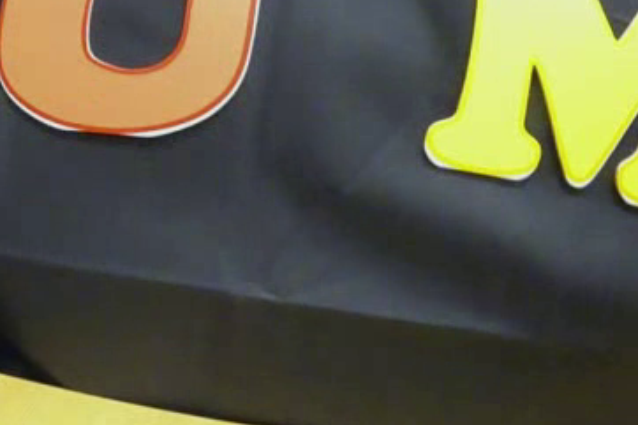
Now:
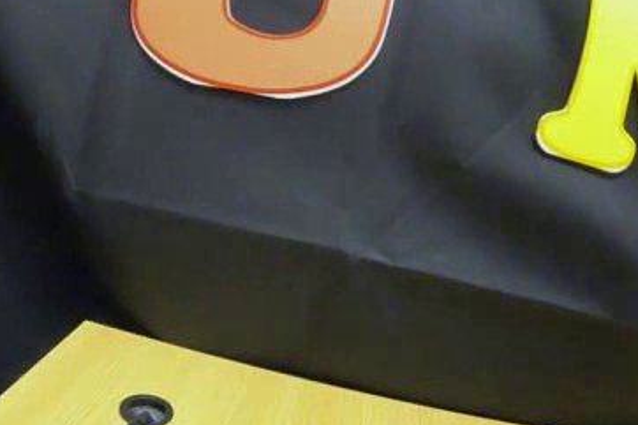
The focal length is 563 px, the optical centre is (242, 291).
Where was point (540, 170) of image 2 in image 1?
[433, 185]
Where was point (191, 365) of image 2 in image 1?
[94, 414]
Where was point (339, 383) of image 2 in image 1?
[250, 422]
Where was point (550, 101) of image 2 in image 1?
[439, 108]
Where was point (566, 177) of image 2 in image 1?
[464, 189]
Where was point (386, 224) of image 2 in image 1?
[270, 259]
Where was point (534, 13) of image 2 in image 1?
[416, 12]
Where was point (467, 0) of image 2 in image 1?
[341, 7]
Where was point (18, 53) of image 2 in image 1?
out of view
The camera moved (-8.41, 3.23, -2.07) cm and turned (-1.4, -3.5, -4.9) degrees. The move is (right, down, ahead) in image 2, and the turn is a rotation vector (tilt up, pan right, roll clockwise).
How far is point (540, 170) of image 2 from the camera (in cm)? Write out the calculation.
Match in image 1: (433, 185)
Lens distortion: too large to triangulate
Estimated depth ≈ 49.9 cm
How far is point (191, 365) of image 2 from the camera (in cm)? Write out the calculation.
Match in image 1: (94, 414)
Lens distortion: too large to triangulate
Estimated depth ≈ 65.3 cm
